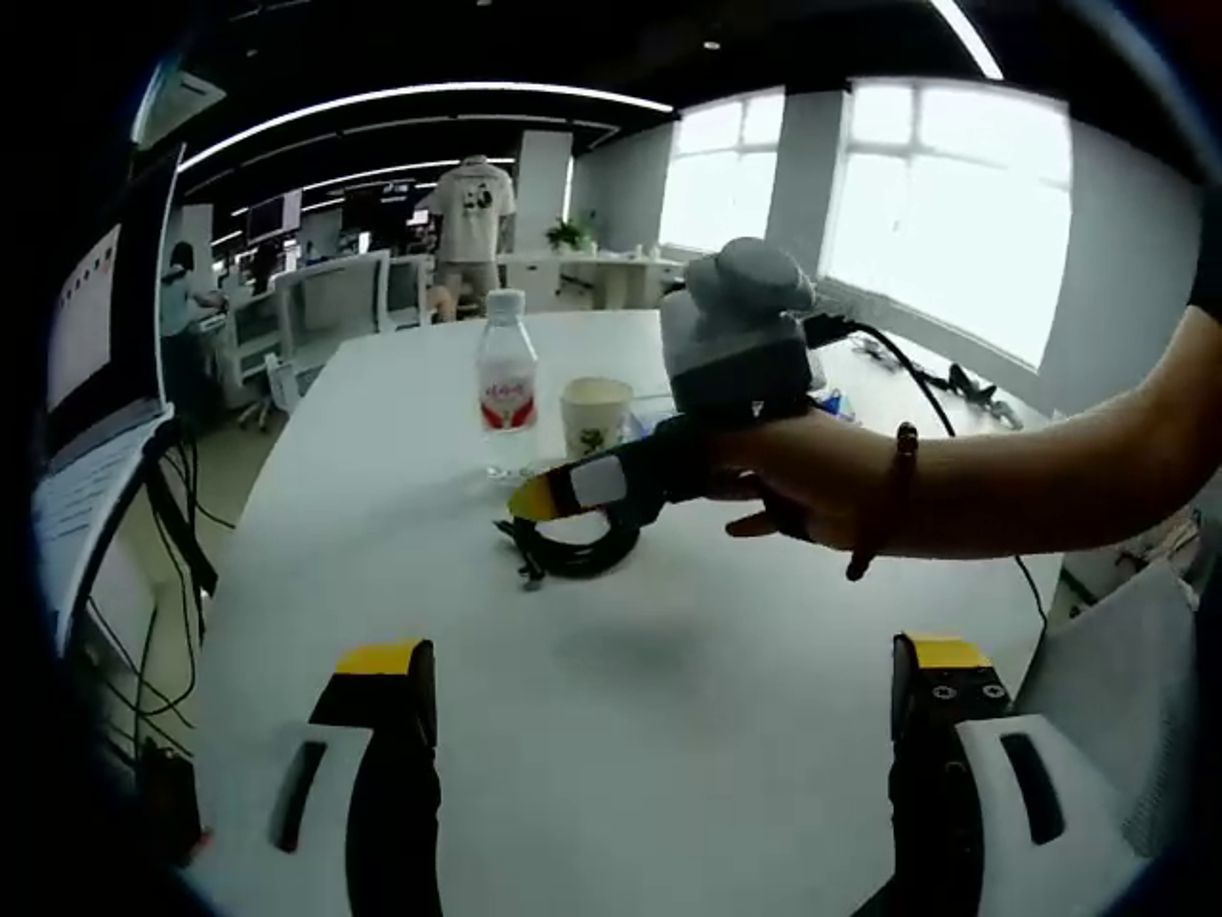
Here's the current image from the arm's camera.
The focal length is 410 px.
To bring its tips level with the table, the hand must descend 11cm.
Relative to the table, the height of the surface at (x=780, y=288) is 21cm.
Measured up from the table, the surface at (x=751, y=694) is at 0cm.
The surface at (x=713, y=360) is 17cm above the table.
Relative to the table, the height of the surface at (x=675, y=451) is 13cm.
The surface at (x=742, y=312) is 20cm above the table.
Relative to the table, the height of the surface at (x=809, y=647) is 0cm.
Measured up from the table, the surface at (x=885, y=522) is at 14cm.
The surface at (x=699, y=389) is 16cm above the table.
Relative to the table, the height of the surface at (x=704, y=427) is 14cm.
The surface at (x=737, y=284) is 21cm above the table.
